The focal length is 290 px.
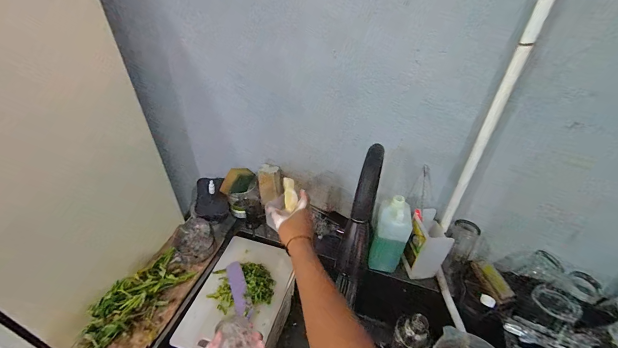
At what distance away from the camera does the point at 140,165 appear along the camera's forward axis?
2.277 feet

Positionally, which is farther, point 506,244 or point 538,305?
point 506,244

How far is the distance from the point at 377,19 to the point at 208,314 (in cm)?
72.2

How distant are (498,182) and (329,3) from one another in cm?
55.2

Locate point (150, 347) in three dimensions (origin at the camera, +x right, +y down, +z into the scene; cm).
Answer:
(-33.0, 36.1, 59.3)

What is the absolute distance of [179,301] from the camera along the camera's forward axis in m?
0.670

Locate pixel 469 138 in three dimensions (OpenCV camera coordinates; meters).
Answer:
(0.339, -0.076, 0.604)

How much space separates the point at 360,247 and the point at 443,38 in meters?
0.400

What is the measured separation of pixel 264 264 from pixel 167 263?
25.6cm

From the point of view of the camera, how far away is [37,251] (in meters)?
0.588

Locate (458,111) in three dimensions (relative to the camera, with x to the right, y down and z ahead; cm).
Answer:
(30.6, -12.8, 58.3)

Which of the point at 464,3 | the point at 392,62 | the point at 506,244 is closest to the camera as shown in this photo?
the point at 464,3

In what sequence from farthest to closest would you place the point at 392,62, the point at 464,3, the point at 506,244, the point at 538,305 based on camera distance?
the point at 506,244 > the point at 538,305 > the point at 392,62 > the point at 464,3

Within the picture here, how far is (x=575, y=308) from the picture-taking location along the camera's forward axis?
0.600m

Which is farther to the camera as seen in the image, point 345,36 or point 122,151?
point 122,151

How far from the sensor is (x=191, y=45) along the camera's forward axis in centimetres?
72.1

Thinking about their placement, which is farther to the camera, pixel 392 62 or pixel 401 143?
pixel 401 143

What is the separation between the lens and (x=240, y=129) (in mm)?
818

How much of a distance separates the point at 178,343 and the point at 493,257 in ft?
2.577

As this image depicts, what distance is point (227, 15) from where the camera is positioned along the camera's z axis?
65.1 centimetres

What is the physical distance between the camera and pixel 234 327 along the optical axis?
0.494 m

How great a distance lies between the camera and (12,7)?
60.3 cm

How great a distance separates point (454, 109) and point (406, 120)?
3.73 inches
